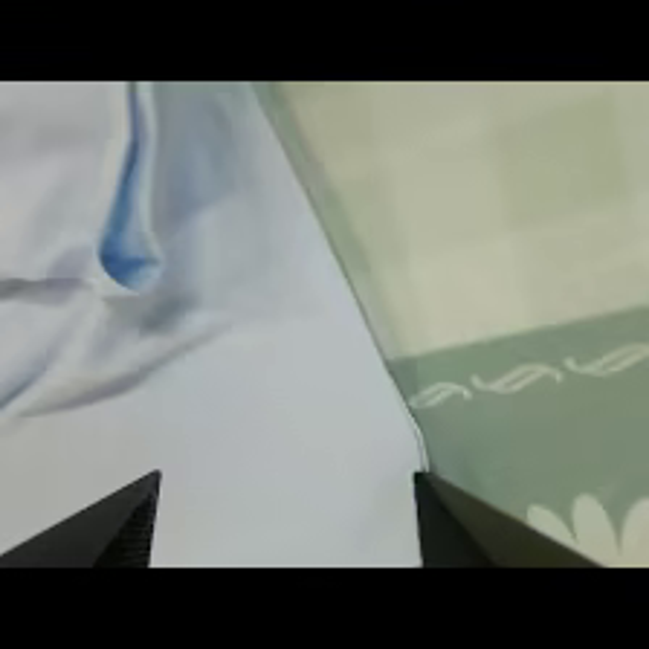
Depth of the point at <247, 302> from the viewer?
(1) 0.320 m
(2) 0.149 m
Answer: (1) 0.320 m
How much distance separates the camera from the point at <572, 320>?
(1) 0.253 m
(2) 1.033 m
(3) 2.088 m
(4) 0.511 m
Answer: (1) 0.253 m
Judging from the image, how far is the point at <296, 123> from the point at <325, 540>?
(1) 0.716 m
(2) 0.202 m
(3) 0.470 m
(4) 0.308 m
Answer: (2) 0.202 m
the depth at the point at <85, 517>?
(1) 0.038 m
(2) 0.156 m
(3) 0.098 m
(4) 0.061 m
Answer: (2) 0.156 m
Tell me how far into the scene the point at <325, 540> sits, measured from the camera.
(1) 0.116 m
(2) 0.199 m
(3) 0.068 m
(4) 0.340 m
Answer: (4) 0.340 m
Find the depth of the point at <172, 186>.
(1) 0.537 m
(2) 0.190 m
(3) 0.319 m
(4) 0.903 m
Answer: (3) 0.319 m
